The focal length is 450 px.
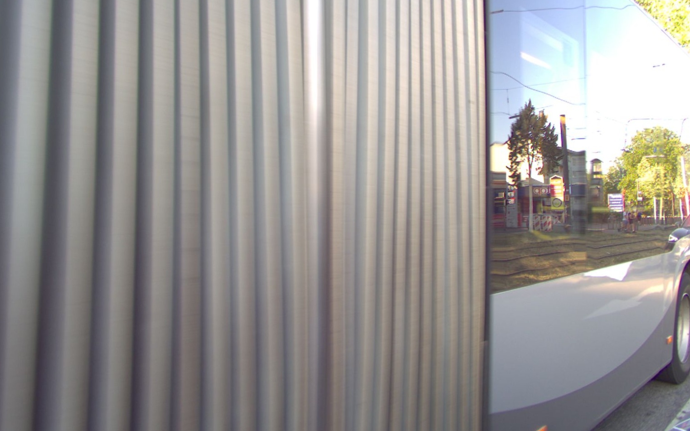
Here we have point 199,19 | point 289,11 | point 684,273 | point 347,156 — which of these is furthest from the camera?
point 684,273

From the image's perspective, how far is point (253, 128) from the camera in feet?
3.63

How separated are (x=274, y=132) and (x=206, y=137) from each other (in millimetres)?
208

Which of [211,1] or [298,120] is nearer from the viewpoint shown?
[211,1]

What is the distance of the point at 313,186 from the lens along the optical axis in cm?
131

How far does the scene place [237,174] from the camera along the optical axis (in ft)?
3.68

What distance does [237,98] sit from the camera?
1.04 meters

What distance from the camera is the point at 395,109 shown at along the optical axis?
160 centimetres

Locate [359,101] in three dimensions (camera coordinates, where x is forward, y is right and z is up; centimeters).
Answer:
(139, 5, 34)

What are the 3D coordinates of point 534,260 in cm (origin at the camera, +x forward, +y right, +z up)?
(547, 225, -51)

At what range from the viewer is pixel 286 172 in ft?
3.89

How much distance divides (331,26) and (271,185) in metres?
0.46

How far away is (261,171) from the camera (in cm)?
119

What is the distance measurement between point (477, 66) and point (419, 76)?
0.26 meters

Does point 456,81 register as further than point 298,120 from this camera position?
Yes

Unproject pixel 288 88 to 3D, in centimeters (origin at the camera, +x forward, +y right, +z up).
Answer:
(124, -16, 34)

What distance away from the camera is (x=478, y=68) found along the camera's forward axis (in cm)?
170

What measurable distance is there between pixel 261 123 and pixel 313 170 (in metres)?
0.24

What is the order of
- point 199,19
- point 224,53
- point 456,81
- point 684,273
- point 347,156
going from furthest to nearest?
point 684,273 → point 456,81 → point 347,156 → point 224,53 → point 199,19

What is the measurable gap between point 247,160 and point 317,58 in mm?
420

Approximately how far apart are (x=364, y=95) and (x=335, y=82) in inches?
4.3

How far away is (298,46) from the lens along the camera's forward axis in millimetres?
1189

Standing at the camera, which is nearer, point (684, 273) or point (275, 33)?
point (275, 33)
